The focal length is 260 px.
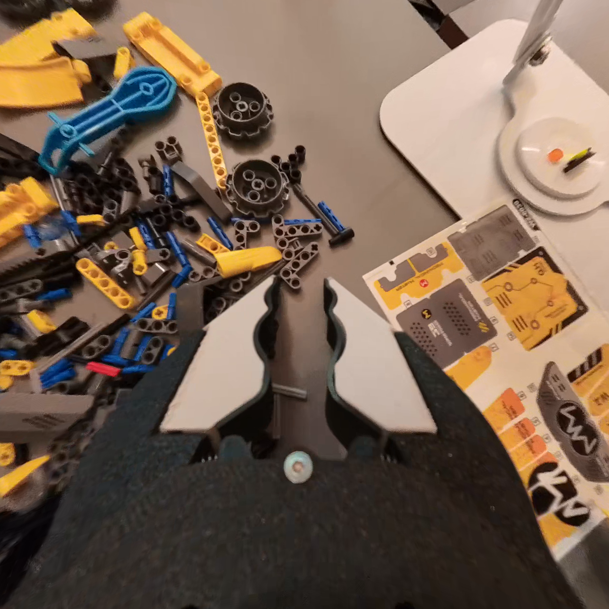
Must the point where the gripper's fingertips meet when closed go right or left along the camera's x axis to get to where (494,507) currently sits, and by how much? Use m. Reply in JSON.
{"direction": "right", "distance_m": 0.037}

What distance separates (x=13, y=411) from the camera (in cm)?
12.1

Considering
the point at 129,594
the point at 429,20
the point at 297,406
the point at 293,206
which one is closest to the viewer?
the point at 129,594

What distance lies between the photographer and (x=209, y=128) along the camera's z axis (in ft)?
0.550

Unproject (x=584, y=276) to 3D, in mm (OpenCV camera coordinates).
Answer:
(188, -19, 171)

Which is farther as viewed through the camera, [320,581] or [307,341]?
[307,341]

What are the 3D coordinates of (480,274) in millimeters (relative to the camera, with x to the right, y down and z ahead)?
(115, -20, 168)

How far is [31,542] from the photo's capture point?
0.114 meters

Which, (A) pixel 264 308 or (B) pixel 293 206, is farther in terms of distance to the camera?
(B) pixel 293 206

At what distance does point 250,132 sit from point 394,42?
142 millimetres

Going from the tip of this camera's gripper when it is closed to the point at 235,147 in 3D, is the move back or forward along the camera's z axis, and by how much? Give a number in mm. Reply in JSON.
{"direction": "forward", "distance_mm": 21}

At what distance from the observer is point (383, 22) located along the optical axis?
20.1 cm

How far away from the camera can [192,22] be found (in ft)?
0.617

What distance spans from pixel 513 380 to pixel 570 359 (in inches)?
1.62

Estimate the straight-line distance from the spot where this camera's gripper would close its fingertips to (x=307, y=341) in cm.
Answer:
3.7

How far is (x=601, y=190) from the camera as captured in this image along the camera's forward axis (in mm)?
178

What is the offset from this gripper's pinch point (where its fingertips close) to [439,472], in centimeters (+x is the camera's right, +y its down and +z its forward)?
(2.9, 5.0, -9.8)

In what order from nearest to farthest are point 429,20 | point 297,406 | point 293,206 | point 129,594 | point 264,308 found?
point 129,594 → point 264,308 → point 297,406 → point 293,206 → point 429,20

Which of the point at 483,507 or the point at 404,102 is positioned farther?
the point at 404,102

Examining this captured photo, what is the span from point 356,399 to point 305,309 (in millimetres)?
92

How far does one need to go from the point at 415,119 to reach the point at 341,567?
23.8 cm

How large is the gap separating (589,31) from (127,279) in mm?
407

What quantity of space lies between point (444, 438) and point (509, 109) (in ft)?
0.821

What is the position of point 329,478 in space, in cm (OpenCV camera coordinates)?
(0.5, 3.4, 5.0)

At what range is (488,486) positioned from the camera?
0.053 metres

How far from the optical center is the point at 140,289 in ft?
0.485

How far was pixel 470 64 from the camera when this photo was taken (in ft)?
0.639
